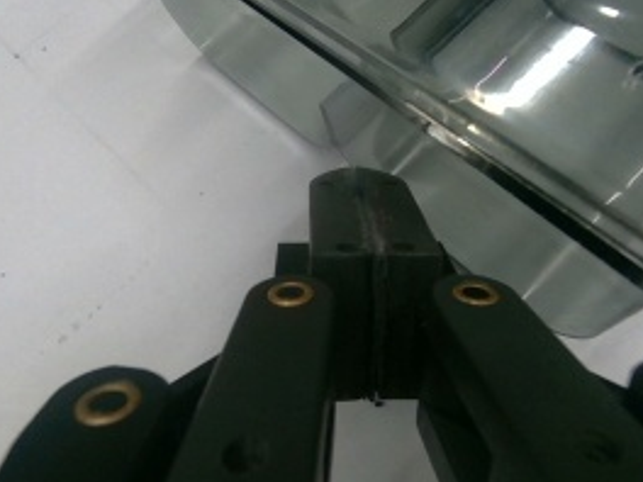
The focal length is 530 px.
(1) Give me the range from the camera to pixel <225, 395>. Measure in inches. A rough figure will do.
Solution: 2
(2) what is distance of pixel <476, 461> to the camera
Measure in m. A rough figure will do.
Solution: 0.07
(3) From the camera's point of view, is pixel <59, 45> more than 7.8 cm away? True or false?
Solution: true
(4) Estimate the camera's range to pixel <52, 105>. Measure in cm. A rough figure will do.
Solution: 15
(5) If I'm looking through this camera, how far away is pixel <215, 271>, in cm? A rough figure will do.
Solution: 12
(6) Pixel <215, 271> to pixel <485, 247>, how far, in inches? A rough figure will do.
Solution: 2
